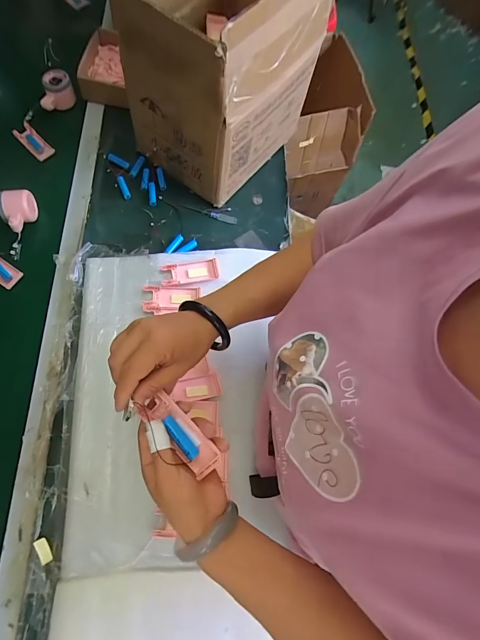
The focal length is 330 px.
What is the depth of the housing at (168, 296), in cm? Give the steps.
Endpoints: (143, 291), (200, 293)
Actual span ≈ 10.3 cm
Span in pixels = sqrt((200 - 143)^2 + (293 - 291)^2) = 57 px
Distance from the camera = focal length * actual span / span in pixels = 330 * 10.3 / 57 = 59.6 cm
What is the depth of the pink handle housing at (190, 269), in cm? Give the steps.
Endpoints: (162, 281), (219, 272)
Actual span ≈ 10.5 cm
Span in pixels = sqrt((219 - 162)^2 + (281 - 272)^2) = 58 px
Distance from the camera = focal length * actual span / span in pixels = 330 * 10.5 / 58 = 59.7 cm
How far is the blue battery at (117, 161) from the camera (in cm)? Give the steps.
Endpoints: (106, 155), (129, 167)
Actual span ≈ 5.5 cm
Span in pixels = sqrt((129 - 106)^2 + (167 - 155)^2) = 26 px
Distance from the camera = focal length * actual span / span in pixels = 330 * 5.5 / 26 = 69.8 cm
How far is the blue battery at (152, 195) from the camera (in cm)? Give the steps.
Endpoints: (151, 181), (153, 206)
Actual span ≈ 5.1 cm
Span in pixels = sqrt((153 - 151)^2 + (206 - 181)^2) = 25 px
Distance from the camera = focal length * actual span / span in pixels = 330 * 5.1 / 25 = 67.3 cm
